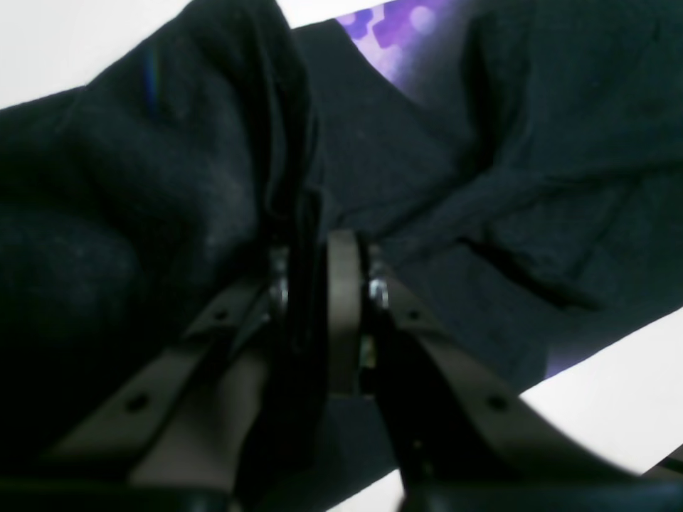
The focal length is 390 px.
Q1. Say the depth of pixel (653, 276).
A1. That's 7.9 in.

Q2. How far does the camera sit from pixel (670, 415)?
A2. Around 8.3 in.

Q3. Depth reading at pixel (4, 210)?
A3. 4.5 in.

Q4. Pick the nearer of pixel (353, 119) and pixel (146, 190).
A4. It's pixel (146, 190).

Q5. Give me the range from the camera to pixel (375, 140).
A5. Roughly 5.7 in from the viewpoint.

